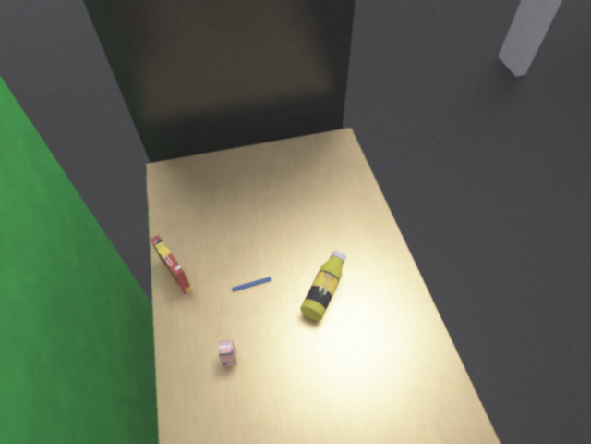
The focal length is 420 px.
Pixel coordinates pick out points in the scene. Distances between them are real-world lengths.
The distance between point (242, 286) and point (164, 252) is 15.8 cm.
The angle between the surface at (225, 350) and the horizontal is 1 deg.
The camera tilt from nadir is 36 deg.
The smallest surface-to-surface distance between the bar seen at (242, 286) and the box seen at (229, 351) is 11.3 cm.
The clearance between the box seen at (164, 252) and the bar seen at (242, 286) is 7.5 cm.
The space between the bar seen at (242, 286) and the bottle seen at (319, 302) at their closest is 7.9 cm.
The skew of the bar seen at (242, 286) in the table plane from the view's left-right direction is 18 deg.
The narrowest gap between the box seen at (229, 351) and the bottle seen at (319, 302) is 13.1 cm.
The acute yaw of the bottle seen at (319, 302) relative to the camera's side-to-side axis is 65 deg.
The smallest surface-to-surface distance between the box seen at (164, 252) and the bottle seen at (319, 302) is 21.2 cm.
